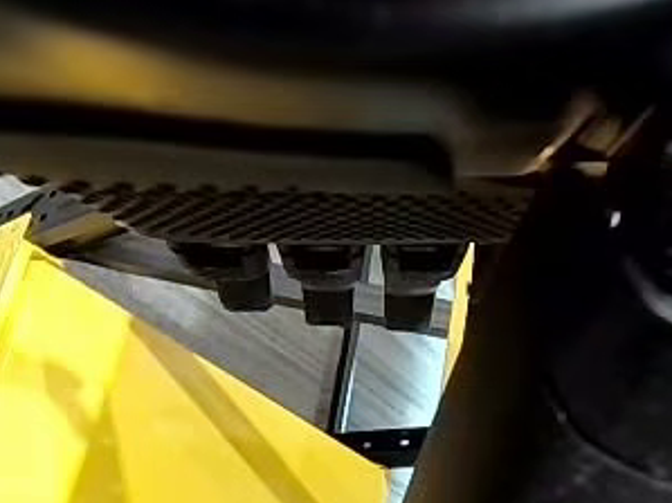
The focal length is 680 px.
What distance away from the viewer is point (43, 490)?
1.404 ft

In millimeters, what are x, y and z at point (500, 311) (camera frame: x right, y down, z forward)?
(17, 6, 67)

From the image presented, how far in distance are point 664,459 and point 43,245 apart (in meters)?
0.473

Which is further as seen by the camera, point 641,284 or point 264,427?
point 264,427

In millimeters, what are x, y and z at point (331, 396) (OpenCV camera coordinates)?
(-5, 193, 885)

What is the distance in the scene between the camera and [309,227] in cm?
9.1

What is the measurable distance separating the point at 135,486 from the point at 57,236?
0.176m

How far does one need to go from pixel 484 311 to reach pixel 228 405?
48.5cm

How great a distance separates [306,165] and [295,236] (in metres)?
0.031

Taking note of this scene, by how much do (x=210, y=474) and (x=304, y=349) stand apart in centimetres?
39.4

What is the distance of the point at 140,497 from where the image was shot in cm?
46.5

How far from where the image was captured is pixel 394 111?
0.193 feet

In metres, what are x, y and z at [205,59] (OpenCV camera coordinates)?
(-0.010, -0.015, 0.058)

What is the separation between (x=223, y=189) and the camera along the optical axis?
0.256 ft

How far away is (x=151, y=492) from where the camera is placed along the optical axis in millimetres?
471

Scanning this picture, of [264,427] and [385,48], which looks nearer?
[385,48]

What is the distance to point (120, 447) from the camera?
46.6cm

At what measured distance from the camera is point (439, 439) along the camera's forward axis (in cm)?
7.4

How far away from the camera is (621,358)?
0.187 feet
